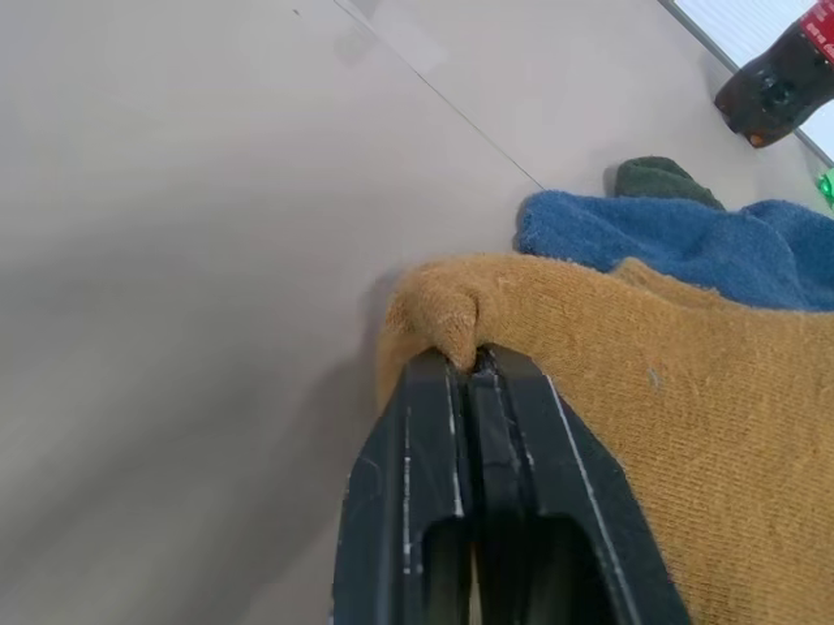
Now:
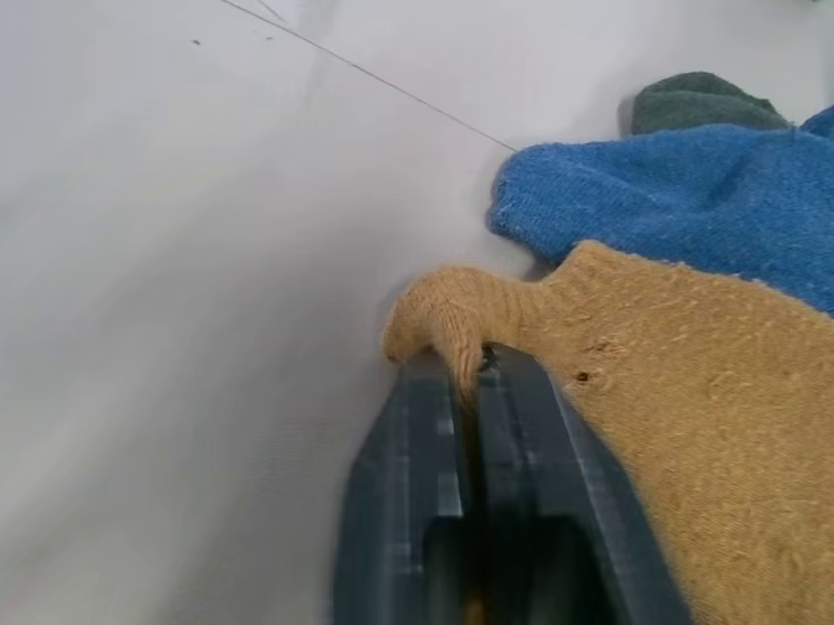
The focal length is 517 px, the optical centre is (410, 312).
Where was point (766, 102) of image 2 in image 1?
[709, 191]
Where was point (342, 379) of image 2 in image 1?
[359, 291]
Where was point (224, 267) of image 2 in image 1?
[280, 183]
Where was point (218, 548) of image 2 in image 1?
[244, 383]
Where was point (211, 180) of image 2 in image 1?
[280, 117]
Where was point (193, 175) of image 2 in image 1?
[266, 108]
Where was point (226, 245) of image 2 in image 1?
[284, 167]
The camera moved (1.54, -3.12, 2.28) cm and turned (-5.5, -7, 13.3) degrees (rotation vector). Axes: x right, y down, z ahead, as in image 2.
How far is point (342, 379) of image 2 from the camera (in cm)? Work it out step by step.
Same point in image 1: (359, 291)
Lens distortion: small
Corrected for the turn = (359, 291) rotated by (5.5, 7, -13.3) degrees = (412, 247)
Disparity in y = 247 - 379 = -132 px
Pixels from centre = 247 - 312 = -65 px
Depth = (focal length * move down - pixels from centre * move ahead) / disparity = (517 * (-3.12) - (-65) * 2.28) / (-132) = (-1613.04 - (-148.2)) / (-132) = -1464.84 / (-132) = 11.1 cm
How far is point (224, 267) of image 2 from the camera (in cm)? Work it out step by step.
Same point in image 1: (280, 183)
Lens distortion: small
Corrected for the turn = (280, 183) rotated by (5.5, 7, -13.3) degrees = (311, 160)
Disparity in y = 160 - 267 = -107 px
Pixels from centre = 160 - 312 = -152 px
Depth = (focal length * move down - pixels from centre * move ahead) / disparity = (517 * (-3.12) - (-152) * 2.28) / (-107) = (-1613.04 - (-346.56)) / (-107) = -1266.48 / (-107) = 11.8 cm
